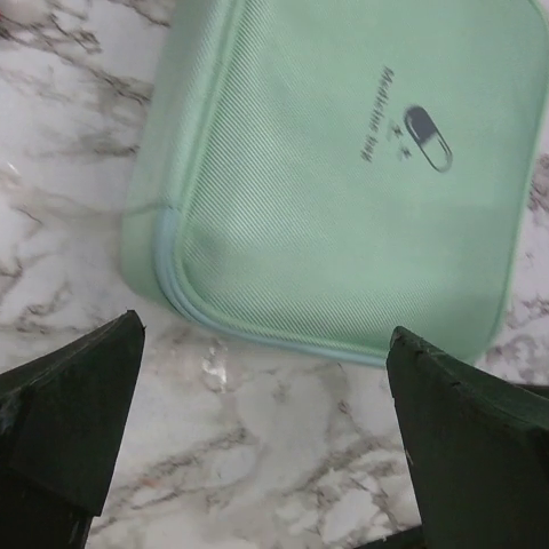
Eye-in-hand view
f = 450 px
Would the gripper have to move left or right to meet the capsule logo seen at x=430, y=137?

Right.

Estimate how far from the lens the capsule logo seen at x=430, y=137 is. Roughly is fine.

251 mm.

